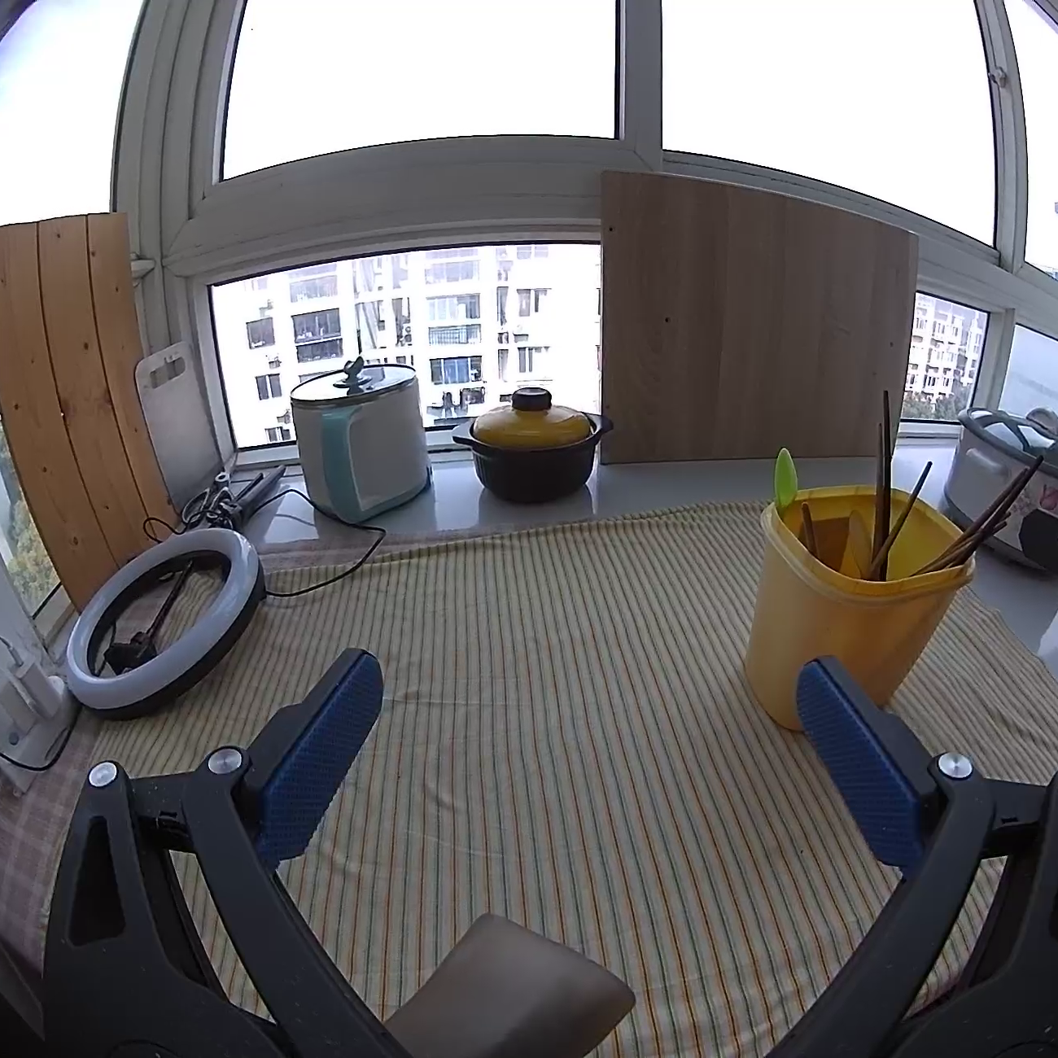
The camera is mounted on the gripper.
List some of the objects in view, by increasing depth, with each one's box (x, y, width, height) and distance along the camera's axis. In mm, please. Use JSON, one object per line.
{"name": "yellow plastic bucket", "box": [745, 486, 229, 244], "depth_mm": 265}
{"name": "green plastic spoon", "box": [774, 448, 24, 68], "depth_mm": 307}
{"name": "white rice cooker", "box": [290, 357, 141, 165], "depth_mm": 508}
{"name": "white cutting board", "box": [135, 342, 85, 167], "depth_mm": 510}
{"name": "black pot yellow lid", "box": [471, 387, 121, 62], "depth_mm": 580}
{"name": "wooden plank panel", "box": [601, 172, 316, 290], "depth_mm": 651}

